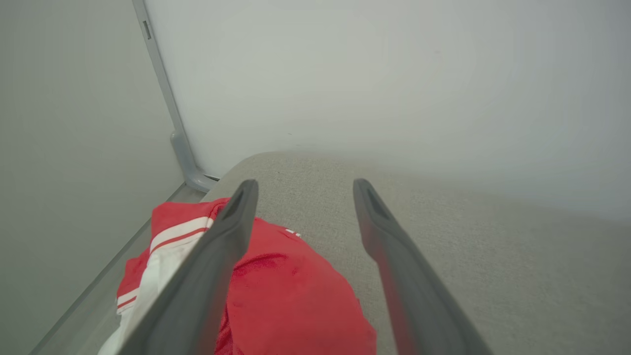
What's the length of the vector from the spot at (x=417, y=68) to the spot at (x=416, y=164)? Report lengths in centimeters.

Roughly 20.8 centimeters

Say how far the spot at (x=492, y=322) is from the spot at (x=469, y=47). Report lengths in centimeters.

Roughly 39.7 centimeters

Between the spot at (x=417, y=68) and the spot at (x=492, y=322), which is nearer the lens?

The spot at (x=492, y=322)

